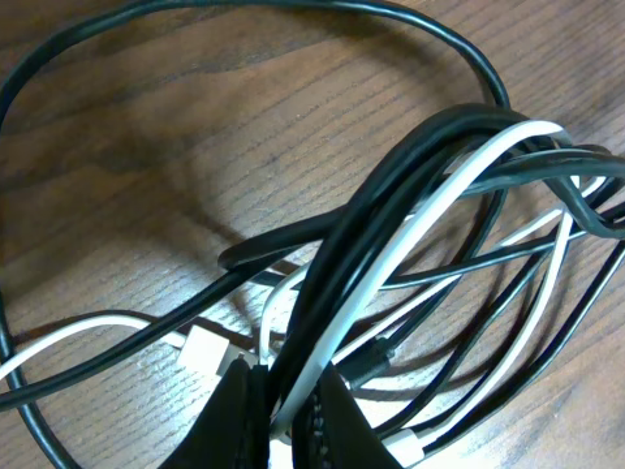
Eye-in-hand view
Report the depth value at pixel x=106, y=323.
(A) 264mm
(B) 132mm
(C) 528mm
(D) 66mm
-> B
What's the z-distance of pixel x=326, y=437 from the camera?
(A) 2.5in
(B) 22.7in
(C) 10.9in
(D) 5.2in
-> A
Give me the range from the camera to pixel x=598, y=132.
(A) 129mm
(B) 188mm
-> B
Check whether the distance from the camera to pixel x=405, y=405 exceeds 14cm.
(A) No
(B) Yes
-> B
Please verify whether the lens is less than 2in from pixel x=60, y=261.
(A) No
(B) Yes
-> A
